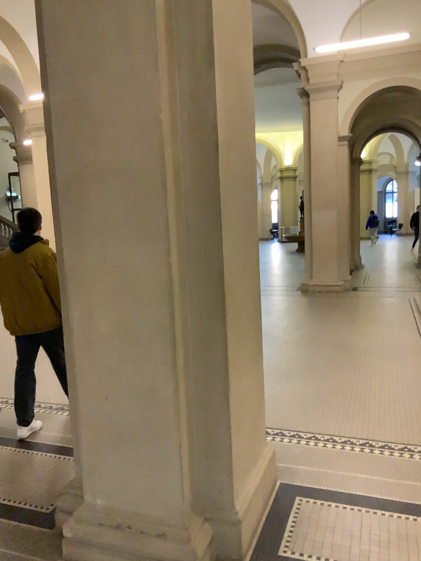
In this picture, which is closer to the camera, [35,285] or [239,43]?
[239,43]

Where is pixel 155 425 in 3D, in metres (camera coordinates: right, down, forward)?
(-0.24, 0.68, 2.09)

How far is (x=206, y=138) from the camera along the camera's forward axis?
2020 mm

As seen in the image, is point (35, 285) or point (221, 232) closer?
point (221, 232)

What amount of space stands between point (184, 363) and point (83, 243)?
709 millimetres

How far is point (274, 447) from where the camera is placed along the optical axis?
10.5 ft

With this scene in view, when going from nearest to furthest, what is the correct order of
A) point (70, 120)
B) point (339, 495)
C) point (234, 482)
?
point (70, 120) < point (234, 482) < point (339, 495)

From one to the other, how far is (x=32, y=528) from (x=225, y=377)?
1.36m

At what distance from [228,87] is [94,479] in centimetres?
199

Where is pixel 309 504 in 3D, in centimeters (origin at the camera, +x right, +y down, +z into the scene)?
(55, 127, 257)

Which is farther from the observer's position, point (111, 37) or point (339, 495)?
point (339, 495)

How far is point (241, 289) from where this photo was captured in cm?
238

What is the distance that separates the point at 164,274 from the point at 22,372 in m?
2.21

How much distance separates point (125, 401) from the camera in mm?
2125

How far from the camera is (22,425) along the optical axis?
368 cm

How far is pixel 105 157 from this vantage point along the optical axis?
6.53ft

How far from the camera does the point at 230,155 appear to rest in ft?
7.41

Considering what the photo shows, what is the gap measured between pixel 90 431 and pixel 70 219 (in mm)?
1015

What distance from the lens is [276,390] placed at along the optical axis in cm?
427

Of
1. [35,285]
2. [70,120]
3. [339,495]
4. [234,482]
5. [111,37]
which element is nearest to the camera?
[111,37]

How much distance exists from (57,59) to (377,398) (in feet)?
11.4

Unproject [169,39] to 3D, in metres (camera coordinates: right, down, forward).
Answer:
(-0.17, -1.00, 1.97)

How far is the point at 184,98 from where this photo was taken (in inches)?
80.4
